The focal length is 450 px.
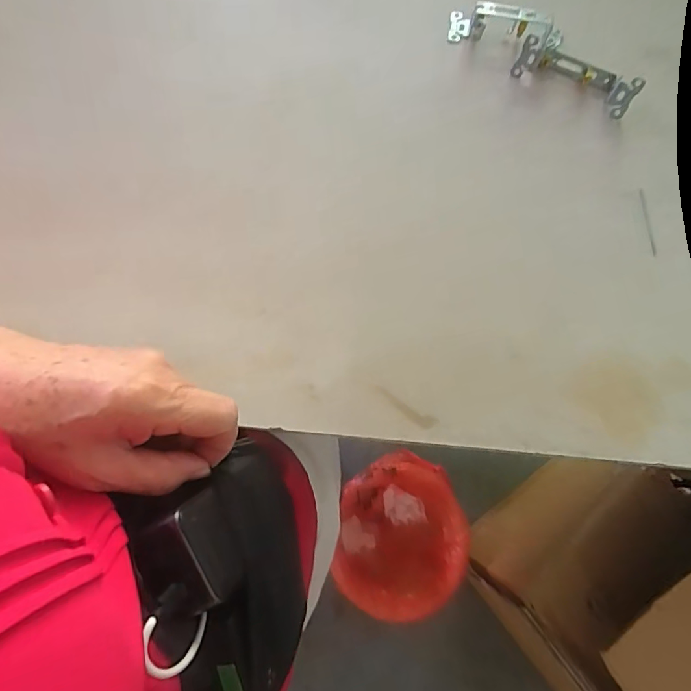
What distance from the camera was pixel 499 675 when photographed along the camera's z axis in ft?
3.143

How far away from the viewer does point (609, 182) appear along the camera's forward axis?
1.247 feet

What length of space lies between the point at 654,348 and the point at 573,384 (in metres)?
0.073

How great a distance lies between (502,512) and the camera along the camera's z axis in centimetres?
96.5

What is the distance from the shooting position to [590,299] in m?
0.357

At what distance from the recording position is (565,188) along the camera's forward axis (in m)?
0.380

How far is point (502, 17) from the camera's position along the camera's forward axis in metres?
0.405

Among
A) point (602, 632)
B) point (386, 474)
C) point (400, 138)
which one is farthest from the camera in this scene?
point (386, 474)

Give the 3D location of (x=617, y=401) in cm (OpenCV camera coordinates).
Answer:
(20.5, 4.2, 34.2)

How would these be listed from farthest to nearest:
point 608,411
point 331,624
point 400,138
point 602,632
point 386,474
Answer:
point 331,624 → point 386,474 → point 602,632 → point 400,138 → point 608,411

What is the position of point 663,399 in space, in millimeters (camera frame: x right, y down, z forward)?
(241, 41, 343)

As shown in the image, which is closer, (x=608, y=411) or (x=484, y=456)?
(x=608, y=411)

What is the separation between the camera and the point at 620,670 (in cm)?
55.7

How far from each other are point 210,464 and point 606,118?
0.430 meters

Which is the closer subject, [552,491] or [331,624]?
[552,491]

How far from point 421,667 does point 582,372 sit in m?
0.892

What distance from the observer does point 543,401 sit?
1.108ft

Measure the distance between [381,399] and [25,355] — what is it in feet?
0.721

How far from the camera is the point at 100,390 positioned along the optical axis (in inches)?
8.77

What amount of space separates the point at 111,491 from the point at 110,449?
0.088 ft

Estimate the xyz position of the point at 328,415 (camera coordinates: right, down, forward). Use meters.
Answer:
(-0.012, 0.051, 0.328)

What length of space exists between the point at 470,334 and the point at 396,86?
0.234m

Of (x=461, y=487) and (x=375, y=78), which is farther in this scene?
(x=461, y=487)
